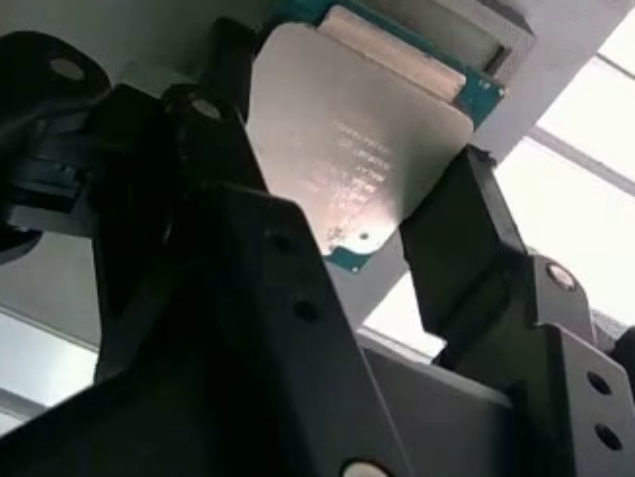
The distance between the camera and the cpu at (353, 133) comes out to 5.5 in.
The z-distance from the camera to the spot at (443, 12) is 5.8 in.
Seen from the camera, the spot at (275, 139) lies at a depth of 5.5 in.
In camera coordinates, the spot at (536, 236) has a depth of 7.9 in.
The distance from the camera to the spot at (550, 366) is 3.8 in.
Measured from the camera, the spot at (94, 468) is 2.5 in away.
